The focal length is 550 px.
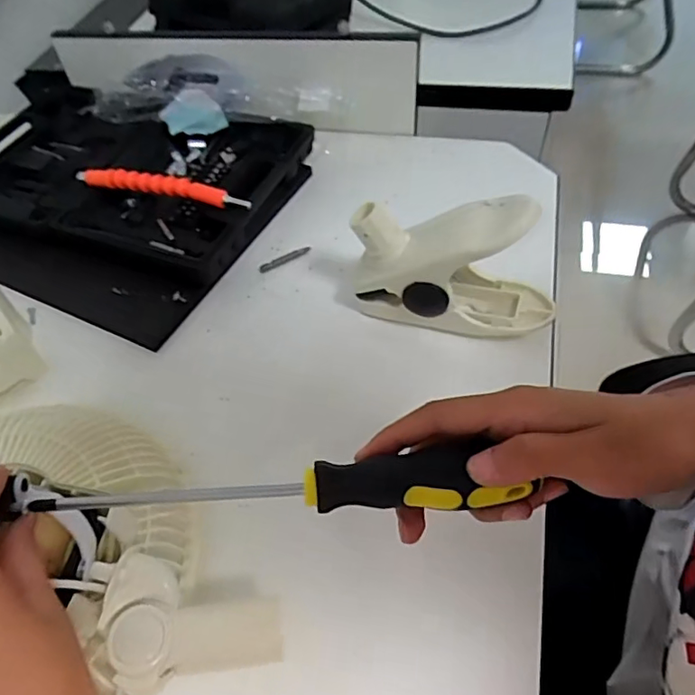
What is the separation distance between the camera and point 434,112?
0.65 m

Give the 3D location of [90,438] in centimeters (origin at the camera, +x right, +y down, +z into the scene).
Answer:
(-15.5, 5.5, 32.4)

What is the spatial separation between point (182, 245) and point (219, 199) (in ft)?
0.17

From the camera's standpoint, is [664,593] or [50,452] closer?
[50,452]

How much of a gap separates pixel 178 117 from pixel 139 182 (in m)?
0.12

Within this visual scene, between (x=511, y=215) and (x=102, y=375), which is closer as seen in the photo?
(x=511, y=215)

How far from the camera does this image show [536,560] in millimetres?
292

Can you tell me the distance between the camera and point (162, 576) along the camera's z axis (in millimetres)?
265

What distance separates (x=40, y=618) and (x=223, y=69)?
52.4cm

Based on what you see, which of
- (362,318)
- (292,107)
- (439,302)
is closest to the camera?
(439,302)

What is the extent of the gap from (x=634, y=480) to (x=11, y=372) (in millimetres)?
399

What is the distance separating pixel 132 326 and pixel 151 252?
0.06 meters

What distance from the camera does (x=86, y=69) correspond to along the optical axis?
613 millimetres

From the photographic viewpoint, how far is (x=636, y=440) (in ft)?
0.73

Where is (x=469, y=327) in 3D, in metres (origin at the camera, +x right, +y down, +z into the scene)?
(0.088, -0.014, 0.405)

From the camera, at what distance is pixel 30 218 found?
18.73 inches

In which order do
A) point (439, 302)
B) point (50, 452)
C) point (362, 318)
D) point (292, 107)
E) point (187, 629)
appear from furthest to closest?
point (292, 107), point (362, 318), point (439, 302), point (50, 452), point (187, 629)

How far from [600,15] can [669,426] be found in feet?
7.83

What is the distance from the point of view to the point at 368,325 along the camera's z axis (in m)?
0.43

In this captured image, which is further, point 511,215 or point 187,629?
point 511,215

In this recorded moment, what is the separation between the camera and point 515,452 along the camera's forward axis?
0.23 meters

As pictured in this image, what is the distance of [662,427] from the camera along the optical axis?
22.9cm

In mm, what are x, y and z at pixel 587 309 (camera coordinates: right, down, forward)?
(671, -106, 1600)
